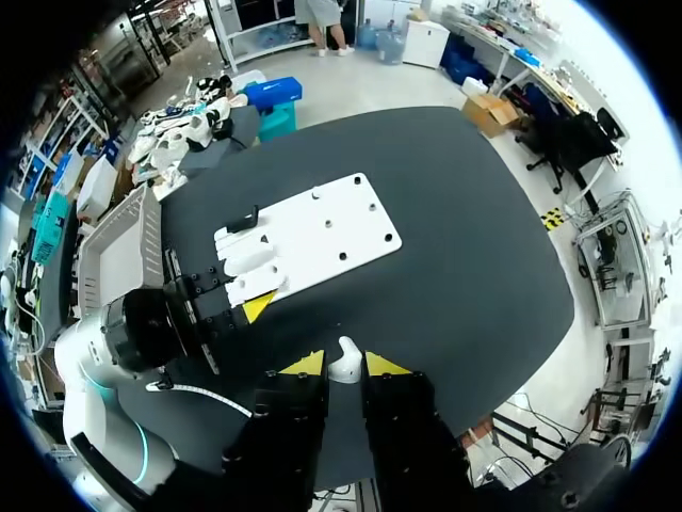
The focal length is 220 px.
Operator: From where this photo was taken, how far away is point (418, 300) (m)?
Robot: approximately 0.347 m
Operator: Give me the direct distance from point (320, 90) to point (408, 362). (in m)
Robot: approximately 2.129 m
Operator: I'd like the distance from the camera to point (187, 114). (in m)
Robot: approximately 0.690 m
Operator: Next: depth of point (320, 90) minus depth of point (404, 123). (in m)
Robot: approximately 1.085 m
Operator: which of point (280, 160) and point (408, 362) does the camera see from farther away
Robot: point (280, 160)
Operator: For this image, determine the depth of point (268, 186). (in m)
Robot: approximately 0.395 m
Operator: For the log: distance between point (418, 300) and point (280, 160) (m)?
Robot: approximately 0.375 m
